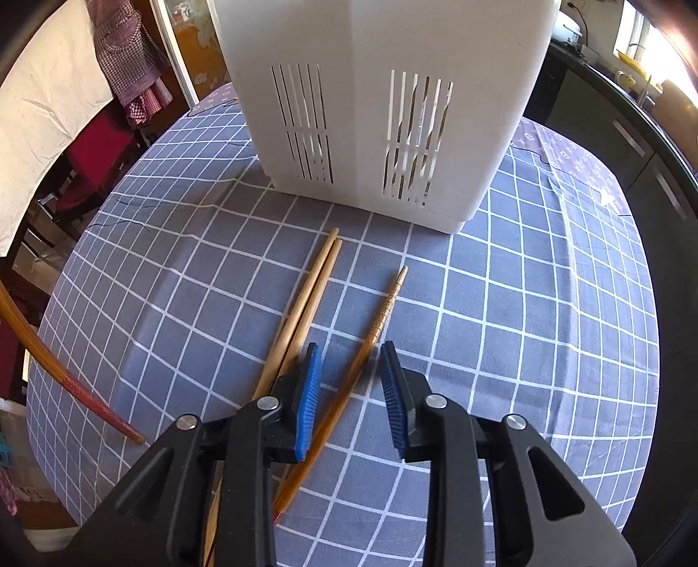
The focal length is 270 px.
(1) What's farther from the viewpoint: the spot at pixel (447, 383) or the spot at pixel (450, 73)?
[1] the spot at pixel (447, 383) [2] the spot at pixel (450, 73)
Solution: [1]
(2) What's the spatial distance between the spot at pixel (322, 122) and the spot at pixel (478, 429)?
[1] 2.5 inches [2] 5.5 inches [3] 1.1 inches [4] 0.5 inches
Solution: [2]
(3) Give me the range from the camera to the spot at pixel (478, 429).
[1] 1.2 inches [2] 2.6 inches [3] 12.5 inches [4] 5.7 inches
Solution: [2]
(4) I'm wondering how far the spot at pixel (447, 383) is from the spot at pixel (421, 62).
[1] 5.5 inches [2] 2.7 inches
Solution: [1]
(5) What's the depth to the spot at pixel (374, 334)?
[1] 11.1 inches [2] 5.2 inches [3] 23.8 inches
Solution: [2]
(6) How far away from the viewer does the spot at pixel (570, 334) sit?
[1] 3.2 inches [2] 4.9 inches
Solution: [2]
